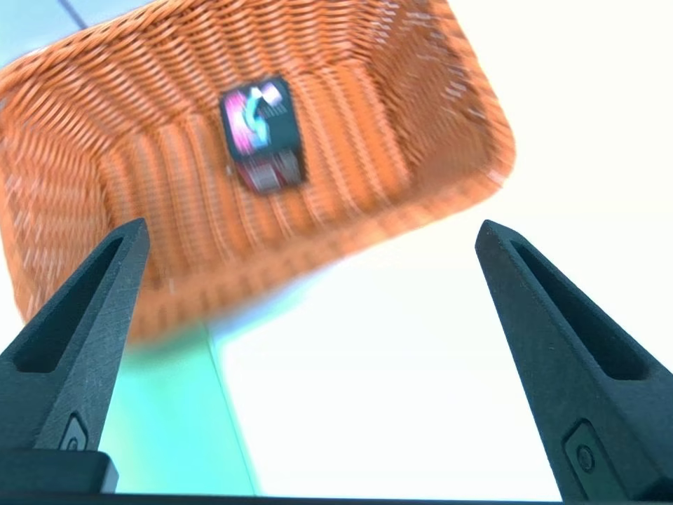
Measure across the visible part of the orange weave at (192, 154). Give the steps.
True span ≈ 30.1 cm
Opposite edges: (1, 233), (467, 41)
Span in pixels = √((467 - 1)² + (233 - 41)²) = 504 px
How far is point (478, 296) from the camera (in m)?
0.316
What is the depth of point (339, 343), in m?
0.323
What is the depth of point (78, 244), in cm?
32.1
